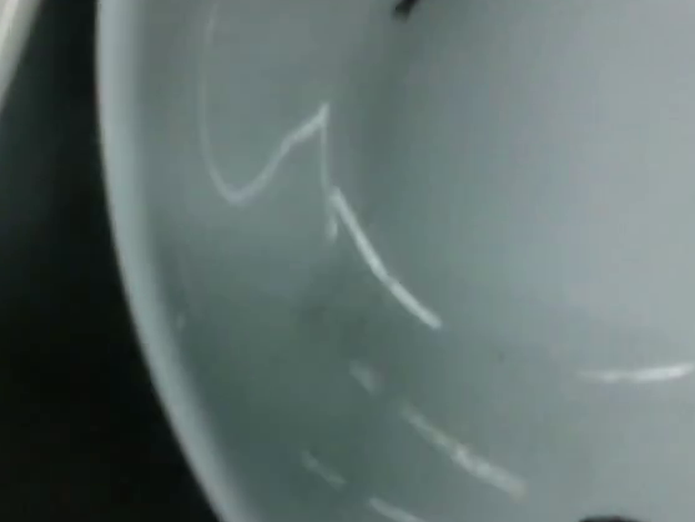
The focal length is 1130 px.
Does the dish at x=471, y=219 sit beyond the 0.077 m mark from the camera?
Yes.
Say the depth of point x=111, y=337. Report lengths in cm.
Point x=111, y=337 sits about 14.9 cm away.
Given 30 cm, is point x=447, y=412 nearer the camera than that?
Yes.
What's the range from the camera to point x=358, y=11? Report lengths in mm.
Roughly 133 mm.
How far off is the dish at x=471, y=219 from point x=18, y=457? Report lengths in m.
Somewhere around 0.071 m.
